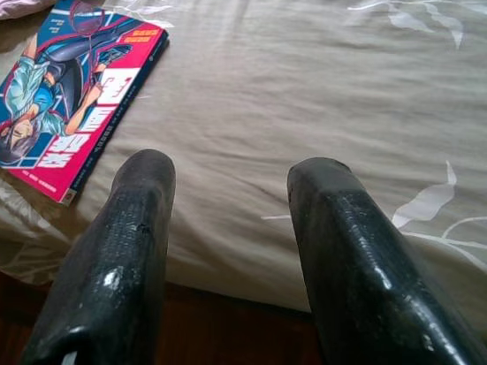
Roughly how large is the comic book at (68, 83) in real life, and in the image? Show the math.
Real span ~ 20.1 cm
Opposite edges: (13, 174), (112, 13)
Apparent span = sqrt((112 - 13)**2 + (174 - 13)**2) = 189 px
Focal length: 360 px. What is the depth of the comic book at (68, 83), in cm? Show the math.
Depth = focal length * real span / apparent span = 360 * 20.1 / 189 = 38.3 cm
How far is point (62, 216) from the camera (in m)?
0.351
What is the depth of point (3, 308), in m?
0.802
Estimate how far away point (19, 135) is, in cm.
36.9
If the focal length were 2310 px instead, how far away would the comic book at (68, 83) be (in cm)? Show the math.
Depth = focal length * real span / apparent span = 2310 * 20.1 / 189 = 245.7 cm
